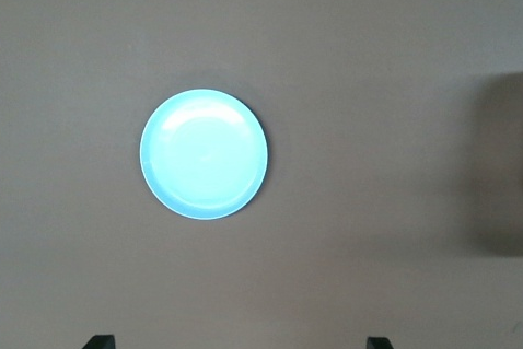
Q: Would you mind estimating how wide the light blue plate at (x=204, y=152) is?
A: Around 18.4 centimetres, I'd say.
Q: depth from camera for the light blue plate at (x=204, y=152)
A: 61.6 centimetres or so.
